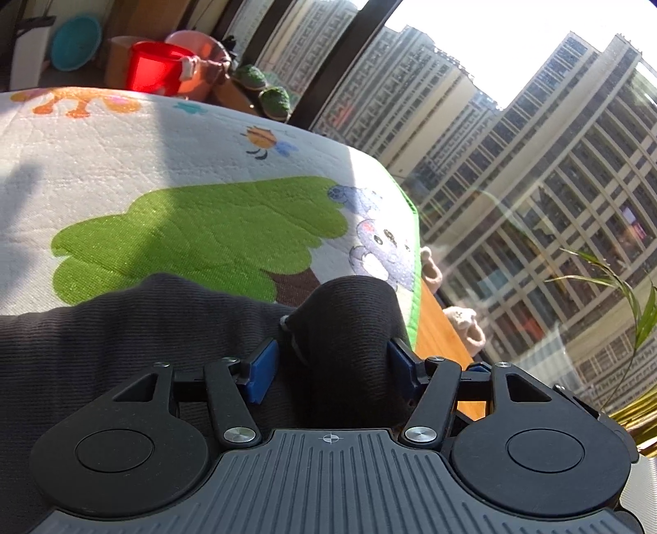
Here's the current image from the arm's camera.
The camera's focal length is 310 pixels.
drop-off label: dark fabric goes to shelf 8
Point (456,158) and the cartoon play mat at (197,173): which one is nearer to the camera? The nearer one is the cartoon play mat at (197,173).
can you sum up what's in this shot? A black gripper is at a dark ribbed fabric item on a white cartoon-print mat, with buckets and high-rise buildings seen through windows behind.
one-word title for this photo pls Laundry
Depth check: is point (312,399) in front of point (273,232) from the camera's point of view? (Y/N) Y
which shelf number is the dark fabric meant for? shelf 8
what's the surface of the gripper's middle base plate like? It has parallel raised ridges running along it.
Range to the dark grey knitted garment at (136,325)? About 0.115 m from the camera.
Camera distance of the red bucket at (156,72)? The camera is 0.938 m from the red bucket at (156,72).
